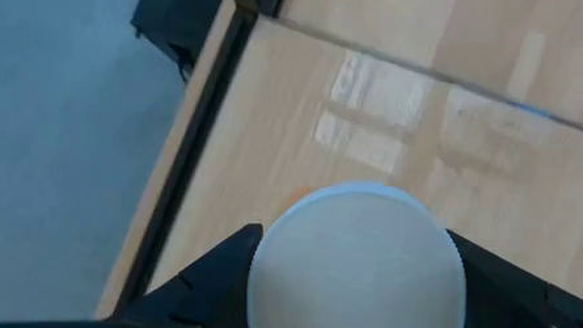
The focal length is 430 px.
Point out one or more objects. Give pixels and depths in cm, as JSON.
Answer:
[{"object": "white cap", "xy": [357, 289], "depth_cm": 8.0}]

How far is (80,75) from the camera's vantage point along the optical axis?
1195mm

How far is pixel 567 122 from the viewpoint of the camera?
0.783 feet

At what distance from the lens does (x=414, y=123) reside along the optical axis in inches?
8.10

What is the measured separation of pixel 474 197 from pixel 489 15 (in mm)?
121

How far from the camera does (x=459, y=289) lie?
0.079 metres

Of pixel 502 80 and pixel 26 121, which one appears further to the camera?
pixel 26 121

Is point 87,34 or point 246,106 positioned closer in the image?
point 246,106

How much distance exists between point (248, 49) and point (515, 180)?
147 mm

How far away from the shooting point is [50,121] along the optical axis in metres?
1.193

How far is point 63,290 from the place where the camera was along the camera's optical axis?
1.140m

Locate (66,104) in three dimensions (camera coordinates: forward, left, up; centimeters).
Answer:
(119.2, 61.4, 16.2)

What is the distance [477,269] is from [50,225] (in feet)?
4.229

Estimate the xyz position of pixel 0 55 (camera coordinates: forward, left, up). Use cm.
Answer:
(123.4, 81.6, 30.3)

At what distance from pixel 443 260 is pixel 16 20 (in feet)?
4.832

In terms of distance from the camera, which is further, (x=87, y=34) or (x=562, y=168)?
(x=87, y=34)

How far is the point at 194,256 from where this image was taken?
214 millimetres

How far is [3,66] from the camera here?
1229mm
